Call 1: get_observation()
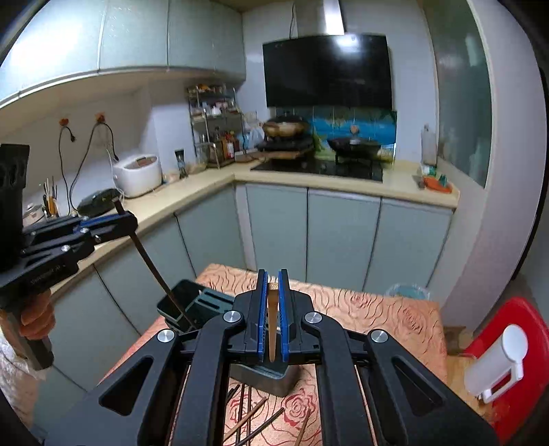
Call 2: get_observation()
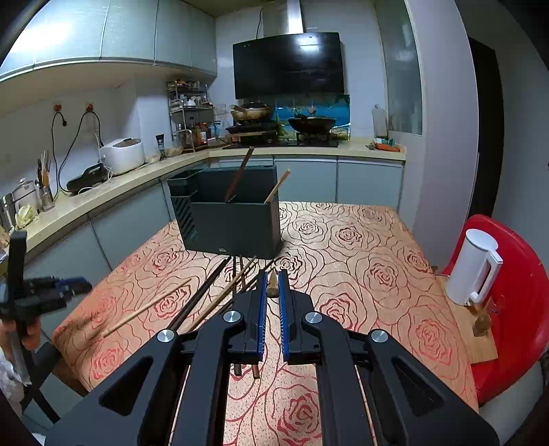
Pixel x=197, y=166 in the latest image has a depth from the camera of 1.198 m.
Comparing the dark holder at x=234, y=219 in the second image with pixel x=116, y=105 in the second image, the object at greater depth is pixel x=116, y=105 in the second image.
